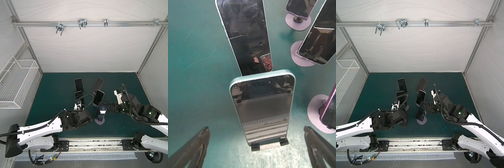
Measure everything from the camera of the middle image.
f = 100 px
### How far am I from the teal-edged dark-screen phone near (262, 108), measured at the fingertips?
around 33 mm

